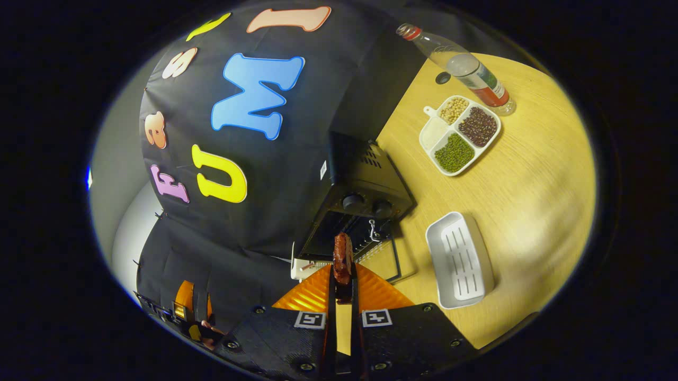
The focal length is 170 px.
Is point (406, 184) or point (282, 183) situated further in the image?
point (282, 183)

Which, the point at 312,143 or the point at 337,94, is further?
the point at 312,143

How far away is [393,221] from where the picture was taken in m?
0.40

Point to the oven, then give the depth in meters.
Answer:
(359, 196), 0.292 meters

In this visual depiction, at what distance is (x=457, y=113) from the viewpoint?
228 mm

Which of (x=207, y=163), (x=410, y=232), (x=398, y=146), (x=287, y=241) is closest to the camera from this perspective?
(x=410, y=232)

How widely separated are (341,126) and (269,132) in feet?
0.83

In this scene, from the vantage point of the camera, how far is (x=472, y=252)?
0.17m

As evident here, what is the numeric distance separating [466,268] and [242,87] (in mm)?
770

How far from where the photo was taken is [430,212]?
0.965 ft

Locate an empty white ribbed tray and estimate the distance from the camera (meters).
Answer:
(460, 261), 0.190 meters

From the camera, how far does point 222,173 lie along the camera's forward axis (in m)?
0.62

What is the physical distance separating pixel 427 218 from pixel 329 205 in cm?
19.2

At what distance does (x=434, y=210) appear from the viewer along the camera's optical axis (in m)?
0.29

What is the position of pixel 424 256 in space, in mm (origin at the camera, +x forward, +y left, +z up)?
(274, -160, -135)

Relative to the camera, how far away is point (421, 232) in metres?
0.30

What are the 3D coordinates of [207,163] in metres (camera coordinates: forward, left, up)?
(0.571, 0.582, 0.152)

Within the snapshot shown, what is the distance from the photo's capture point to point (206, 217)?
0.78m

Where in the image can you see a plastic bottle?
[461,66]

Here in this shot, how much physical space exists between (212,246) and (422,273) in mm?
1237
